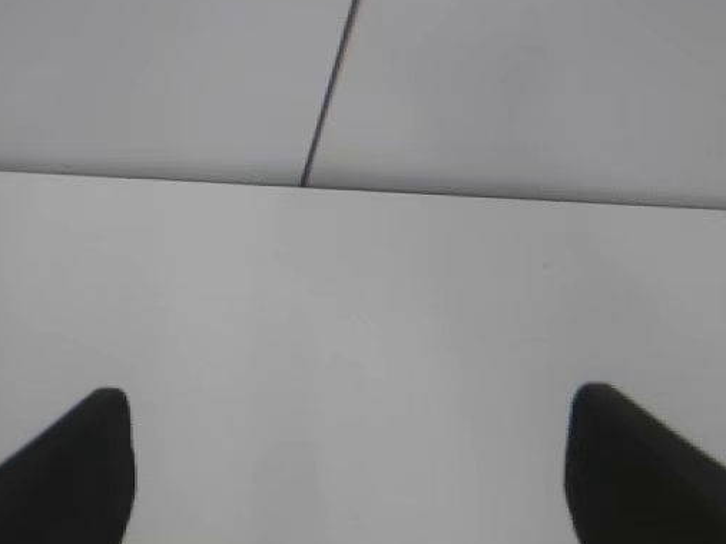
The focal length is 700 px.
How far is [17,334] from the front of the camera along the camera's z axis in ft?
0.977

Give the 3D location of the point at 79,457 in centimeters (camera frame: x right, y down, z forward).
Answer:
(-3.9, 2.5, 9.7)

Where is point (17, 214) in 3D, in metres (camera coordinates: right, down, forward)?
(-0.163, -0.027, 0.328)

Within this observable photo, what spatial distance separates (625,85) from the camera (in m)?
0.351

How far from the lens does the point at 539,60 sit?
329mm

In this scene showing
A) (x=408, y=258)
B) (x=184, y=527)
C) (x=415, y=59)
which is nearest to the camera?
(x=184, y=527)

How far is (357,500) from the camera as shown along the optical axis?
0.295m

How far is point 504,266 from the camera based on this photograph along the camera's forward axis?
38.1cm

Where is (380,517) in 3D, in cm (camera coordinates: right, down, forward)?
(0.7, 9.9, 29.4)

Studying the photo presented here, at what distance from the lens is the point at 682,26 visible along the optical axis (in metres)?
0.323

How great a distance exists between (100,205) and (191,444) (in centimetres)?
12.9

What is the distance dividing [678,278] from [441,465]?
189 millimetres

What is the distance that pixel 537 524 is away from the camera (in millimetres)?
308

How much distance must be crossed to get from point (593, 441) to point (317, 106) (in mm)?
253

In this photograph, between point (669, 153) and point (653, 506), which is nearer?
point (653, 506)

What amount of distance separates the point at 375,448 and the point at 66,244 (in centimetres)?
17.0

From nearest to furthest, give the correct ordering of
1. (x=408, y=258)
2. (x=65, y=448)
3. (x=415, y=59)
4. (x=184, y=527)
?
(x=65, y=448)
(x=184, y=527)
(x=415, y=59)
(x=408, y=258)

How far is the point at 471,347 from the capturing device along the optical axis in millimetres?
348

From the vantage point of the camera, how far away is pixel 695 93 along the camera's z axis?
1.187 ft

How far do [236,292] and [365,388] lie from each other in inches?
2.97

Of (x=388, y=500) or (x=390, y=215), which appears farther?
(x=390, y=215)

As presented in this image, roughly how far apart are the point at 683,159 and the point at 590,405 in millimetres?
342

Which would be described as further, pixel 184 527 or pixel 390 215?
pixel 390 215
